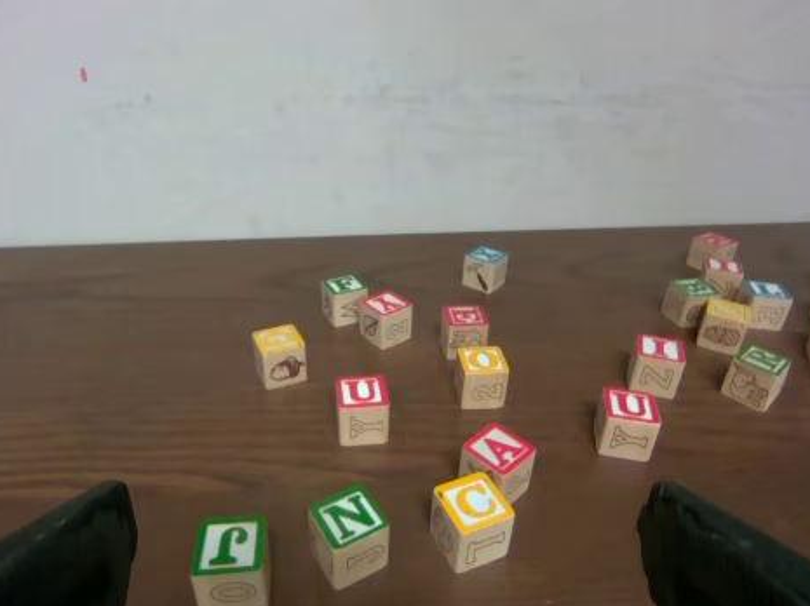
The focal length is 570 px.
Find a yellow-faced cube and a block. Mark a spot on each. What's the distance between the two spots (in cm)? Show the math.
Yellow-faced cube: pixel (277, 342), depth ≈ 38.7 cm
Block: pixel (230, 568), depth ≈ 24.0 cm
Difference across the image ≈ 9.0 cm
Depth difference = 38.7 - 24.0 = 14.7 cm
Straight-line distance = sqrt(difference across the image^2 + depth difference^2) = sqrt(9.0^2 + 14.7^2) = 17.2 cm
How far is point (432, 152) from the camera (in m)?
0.588
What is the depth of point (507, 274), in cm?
54.6
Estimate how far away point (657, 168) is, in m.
0.625
